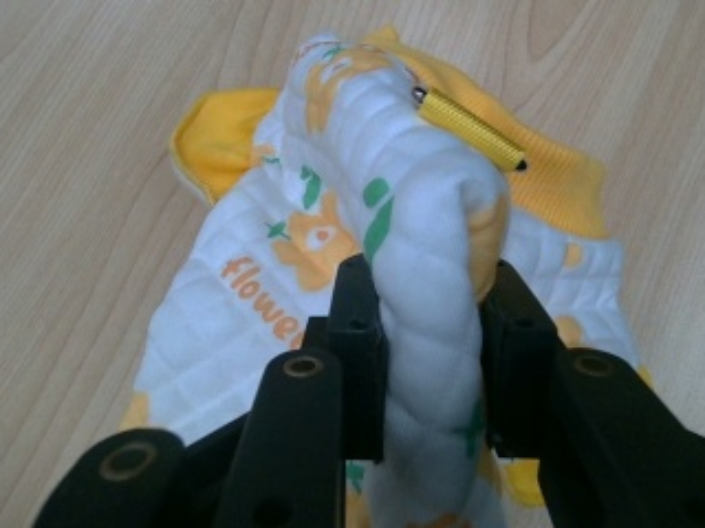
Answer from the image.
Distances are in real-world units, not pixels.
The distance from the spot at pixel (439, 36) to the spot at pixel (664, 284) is 5.4 inches.
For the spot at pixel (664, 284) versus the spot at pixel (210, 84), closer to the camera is the spot at pixel (664, 284).
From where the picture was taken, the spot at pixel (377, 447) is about 3.1 inches away.
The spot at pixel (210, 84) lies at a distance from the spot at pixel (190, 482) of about 7.5 inches.
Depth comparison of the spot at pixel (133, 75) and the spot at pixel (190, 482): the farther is the spot at pixel (133, 75).
